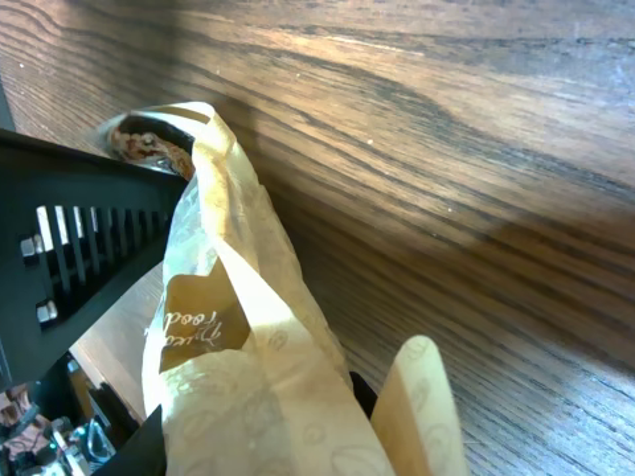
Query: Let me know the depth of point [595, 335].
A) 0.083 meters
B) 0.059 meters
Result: A) 0.083 meters
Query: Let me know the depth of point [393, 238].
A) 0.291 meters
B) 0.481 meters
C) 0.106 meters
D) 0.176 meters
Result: C) 0.106 meters
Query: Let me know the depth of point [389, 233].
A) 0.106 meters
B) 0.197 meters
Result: A) 0.106 meters
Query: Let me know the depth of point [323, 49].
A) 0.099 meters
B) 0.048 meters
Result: A) 0.099 meters
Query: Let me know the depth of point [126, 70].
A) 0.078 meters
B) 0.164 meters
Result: B) 0.164 meters
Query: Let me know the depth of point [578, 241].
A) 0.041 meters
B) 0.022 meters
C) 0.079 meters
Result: C) 0.079 meters
